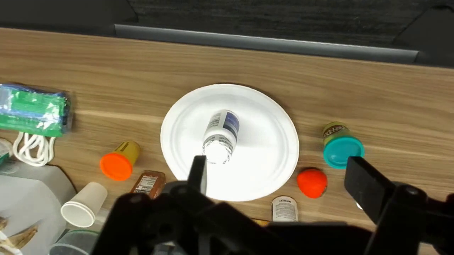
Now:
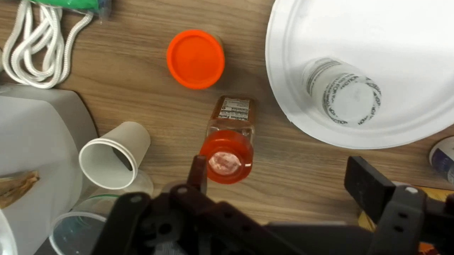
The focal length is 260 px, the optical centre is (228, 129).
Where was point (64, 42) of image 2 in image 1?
[48, 143]
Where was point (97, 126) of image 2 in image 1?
[73, 184]
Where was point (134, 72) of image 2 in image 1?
[91, 157]
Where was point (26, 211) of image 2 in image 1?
[32, 246]
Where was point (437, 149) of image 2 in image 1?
[273, 203]
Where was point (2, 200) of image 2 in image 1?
[19, 245]
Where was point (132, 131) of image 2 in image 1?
[93, 190]
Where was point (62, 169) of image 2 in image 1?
[51, 218]
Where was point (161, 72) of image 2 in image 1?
hidden
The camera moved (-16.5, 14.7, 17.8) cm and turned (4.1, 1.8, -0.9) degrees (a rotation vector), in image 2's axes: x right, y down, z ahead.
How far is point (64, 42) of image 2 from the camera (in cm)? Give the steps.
In image 1: (48, 143)
Lens distortion: small
With the camera's turn undone = (48, 143) rotated by (-4.1, -1.8, 0.9) degrees = (34, 159)
Parallax in y = 159 − 42 = 117 px
Pixels from centre = 159 − 129 = 30 px
Depth = (focal length × move down − pixels from centre × move ahead) / parallax = (260 × 14.7 − 30 × 17.8) / 117 = (3822 − 534) / 117 = 3288 / 117 = 28.1 cm
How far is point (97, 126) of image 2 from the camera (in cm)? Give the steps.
In image 1: (73, 184)
Lens distortion: small
With the camera's turn undone = (73, 184) rotated by (-4.1, -1.8, 0.9) degrees = (58, 202)
Parallax in y = 202 − 126 = 76 px
Pixels from centre = 202 − 129 = 73 px
Depth = (focal length × move down − pixels from centre × move ahead) / parallax = (260 × 14.7 − 73 × 17.8) / 76 = (3822 − 1299.4) / 76 = 2522.6 / 76 = 33.2 cm
